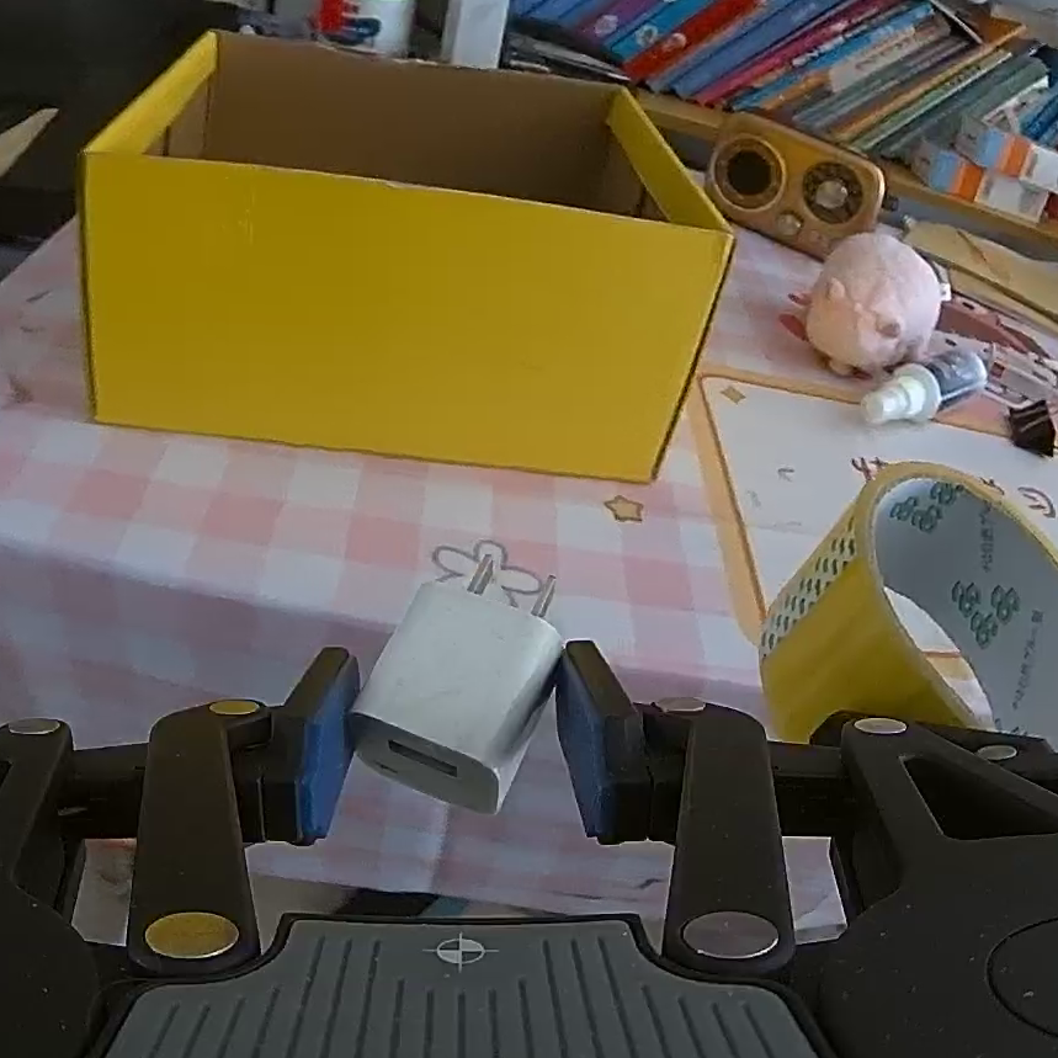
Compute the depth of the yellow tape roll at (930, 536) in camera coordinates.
About 8.5in.
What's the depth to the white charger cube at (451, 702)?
The depth is 5.3in.
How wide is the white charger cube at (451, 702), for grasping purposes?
Probably around 1.0in.
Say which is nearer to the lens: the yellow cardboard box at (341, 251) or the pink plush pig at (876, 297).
Looks like the yellow cardboard box.
